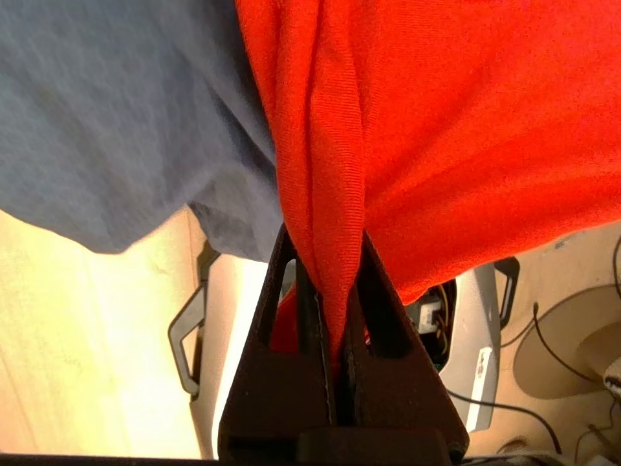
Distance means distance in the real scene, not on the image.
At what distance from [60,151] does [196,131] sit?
0.062 m

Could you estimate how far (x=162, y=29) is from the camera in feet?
0.473

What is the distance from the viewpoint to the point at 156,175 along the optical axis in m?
0.168

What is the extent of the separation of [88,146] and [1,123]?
0.036 meters

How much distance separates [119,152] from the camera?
0.535ft

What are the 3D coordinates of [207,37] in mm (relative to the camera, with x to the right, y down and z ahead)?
(-36, -68, 145)

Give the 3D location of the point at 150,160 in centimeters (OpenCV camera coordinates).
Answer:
(-6.4, -2.9, 16.5)

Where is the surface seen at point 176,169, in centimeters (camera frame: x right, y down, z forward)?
(-5.4, -2.5, 16.7)

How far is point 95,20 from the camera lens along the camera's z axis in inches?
5.55

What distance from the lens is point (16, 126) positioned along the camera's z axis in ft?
0.533

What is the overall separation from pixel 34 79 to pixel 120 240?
9.1cm

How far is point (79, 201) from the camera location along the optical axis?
0.630 ft

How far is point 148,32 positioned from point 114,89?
24mm

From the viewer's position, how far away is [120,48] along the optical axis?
0.479 ft

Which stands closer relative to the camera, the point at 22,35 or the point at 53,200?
the point at 22,35

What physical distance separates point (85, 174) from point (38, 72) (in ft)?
0.156

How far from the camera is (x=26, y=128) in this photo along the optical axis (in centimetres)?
16.4

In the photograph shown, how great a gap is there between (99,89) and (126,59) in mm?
15

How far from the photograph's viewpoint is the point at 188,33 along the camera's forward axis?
0.144 metres
